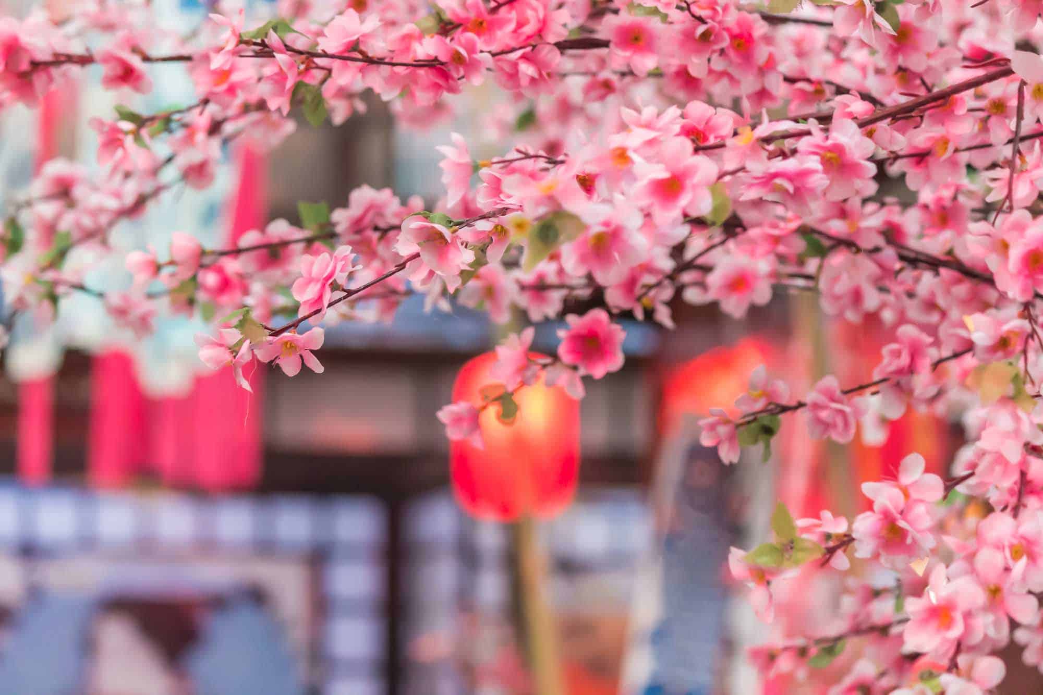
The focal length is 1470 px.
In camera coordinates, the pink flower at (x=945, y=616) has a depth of 0.81 m.
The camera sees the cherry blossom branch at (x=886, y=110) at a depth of 0.80 m.
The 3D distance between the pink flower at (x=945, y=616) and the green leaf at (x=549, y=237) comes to 0.32 m.
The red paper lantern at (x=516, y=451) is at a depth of 2.67 m.
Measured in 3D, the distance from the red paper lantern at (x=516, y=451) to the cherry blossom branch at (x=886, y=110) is 1.91 m.
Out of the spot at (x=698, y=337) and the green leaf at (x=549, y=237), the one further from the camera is the spot at (x=698, y=337).
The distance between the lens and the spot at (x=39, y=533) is 2.82 m.
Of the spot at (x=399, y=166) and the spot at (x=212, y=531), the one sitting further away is the spot at (x=399, y=166).
